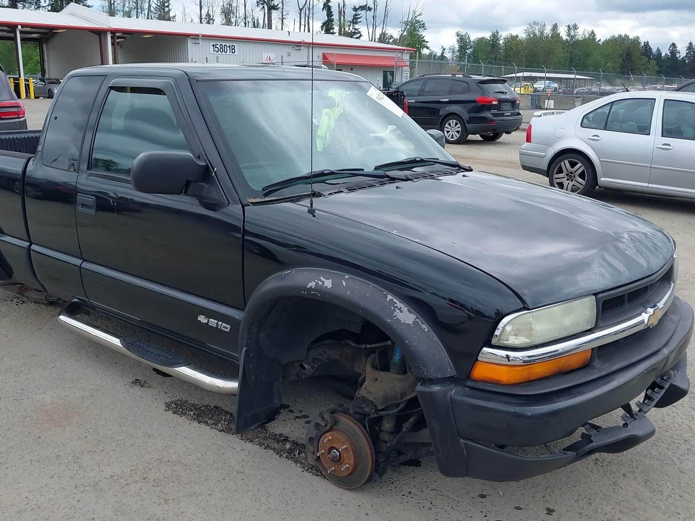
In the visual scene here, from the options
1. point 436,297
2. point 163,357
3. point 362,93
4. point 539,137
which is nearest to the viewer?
point 436,297

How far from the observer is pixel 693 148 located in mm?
9123

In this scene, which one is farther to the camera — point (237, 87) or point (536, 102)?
point (536, 102)

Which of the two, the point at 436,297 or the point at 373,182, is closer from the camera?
the point at 436,297

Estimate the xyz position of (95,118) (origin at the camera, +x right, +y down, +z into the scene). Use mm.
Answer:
(-1468, -830, 4022)

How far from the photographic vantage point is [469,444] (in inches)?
102

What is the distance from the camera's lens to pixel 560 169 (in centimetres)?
1039

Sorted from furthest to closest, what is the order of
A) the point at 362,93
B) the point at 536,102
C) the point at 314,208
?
the point at 536,102
the point at 362,93
the point at 314,208

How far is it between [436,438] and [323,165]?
1.58m

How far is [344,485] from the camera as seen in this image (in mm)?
3152

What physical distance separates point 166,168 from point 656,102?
833cm

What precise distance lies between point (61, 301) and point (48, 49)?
45.7 metres

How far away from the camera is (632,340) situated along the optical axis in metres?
3.00

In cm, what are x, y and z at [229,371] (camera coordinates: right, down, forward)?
(-72, 68, 424)

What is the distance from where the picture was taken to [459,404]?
2.56 meters

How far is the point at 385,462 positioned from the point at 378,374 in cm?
42

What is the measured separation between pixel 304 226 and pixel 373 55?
4472 cm

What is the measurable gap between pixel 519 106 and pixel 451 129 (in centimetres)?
189

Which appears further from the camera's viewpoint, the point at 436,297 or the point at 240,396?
the point at 240,396

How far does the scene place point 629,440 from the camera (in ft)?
9.29

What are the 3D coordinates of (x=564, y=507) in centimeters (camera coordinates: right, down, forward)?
(96, 110, 314)

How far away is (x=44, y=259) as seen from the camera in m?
4.37

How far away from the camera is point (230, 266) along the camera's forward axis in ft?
10.8
